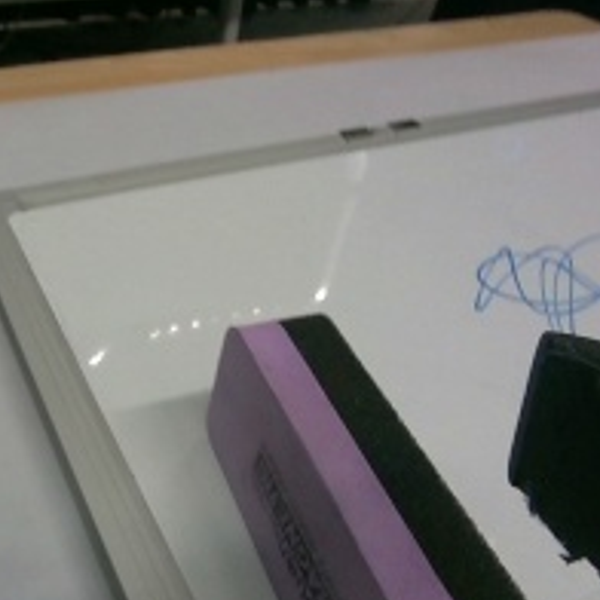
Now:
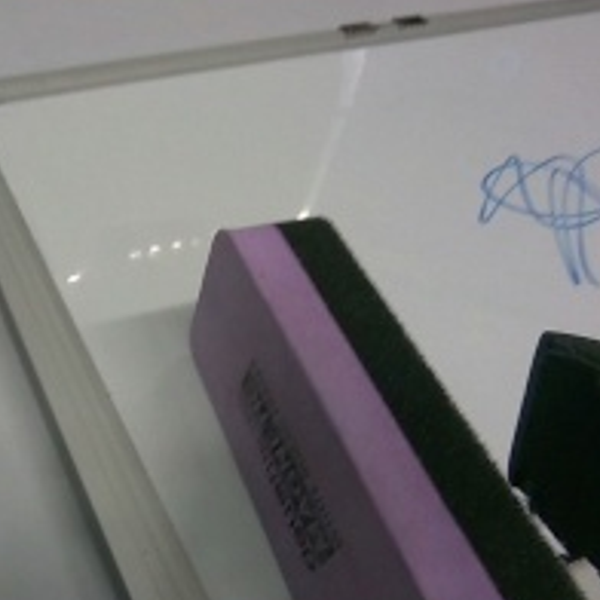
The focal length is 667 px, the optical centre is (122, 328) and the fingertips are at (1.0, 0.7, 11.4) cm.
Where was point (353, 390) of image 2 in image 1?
[352, 470]
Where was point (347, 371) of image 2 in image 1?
[346, 453]
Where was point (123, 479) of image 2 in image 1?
[147, 552]
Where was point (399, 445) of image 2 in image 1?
[395, 520]
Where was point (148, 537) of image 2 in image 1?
out of view
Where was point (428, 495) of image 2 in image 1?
[421, 565]
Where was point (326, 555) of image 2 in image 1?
out of view
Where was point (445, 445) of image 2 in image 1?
[436, 520]
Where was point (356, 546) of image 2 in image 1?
out of view
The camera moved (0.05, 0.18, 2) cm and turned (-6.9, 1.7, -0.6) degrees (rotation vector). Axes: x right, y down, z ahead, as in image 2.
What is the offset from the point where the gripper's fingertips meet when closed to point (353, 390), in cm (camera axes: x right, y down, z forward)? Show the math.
Match in image 1: (352, 470)
Lens distortion: small
Without the rotation = (352, 470) rotated by (6.9, -1.7, 0.6) degrees = (325, 389)
Shift in x = 325 − 353 = -28 px
Pixels from centre = 325 − 122 = 203 px
Depth = (focal length × move right − pixels from centre × move ahead) / shift = (667 × 0.05 − 203 × 2) / (-28) = (33.35 − 406) / (-28) = -372.65 / (-28) = 13.3 cm
Right of the camera = (x − centre x) × depth / focal length = (353 − 122) × 13.3 / 667 = 4.6 cm
Down from the camera = (y − centre y) × depth / focal length = (390 − 328) × 13.3 / 667 = 1.2 cm
Offset = (right, down, depth) − fingertips = (4.6, 1.2, 13.3) − (1.0, 0.7, 11.4) = (3.6, 0.5, 1.9) cm
Between the fingers? no
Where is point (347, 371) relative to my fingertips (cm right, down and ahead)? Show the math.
Match in image 1: (346, 453)
Lens distortion: small
Without the rotation = (346, 453) rotated by (6.9, -1.7, 0.6) degrees = (320, 373)
Shift in x = 320 − 347 = -27 px
Pixels from centre = 320 − 122 = 198 px
Depth = (focal length × move right − pixels from centre × move ahead) / shift = (667 × 0.05 − 198 × 2) / (-27) = (33.35 − 396) / (-27) = -362.65 / (-27) = 13.4 cm
Right of the camera = (x − centre x) × depth / focal length = (347 − 122) × 13.4 / 667 = 4.5 cm
Down from the camera = (y − centre y) × depth / focal length = (371 − 328) × 13.4 / 667 = 0.9 cm
Offset = (right, down, depth) − fingertips = (4.5, 0.9, 13.4) − (1.0, 0.7, 11.4) = (3.5, 0.2, 2.0) cm
Between the fingers? no
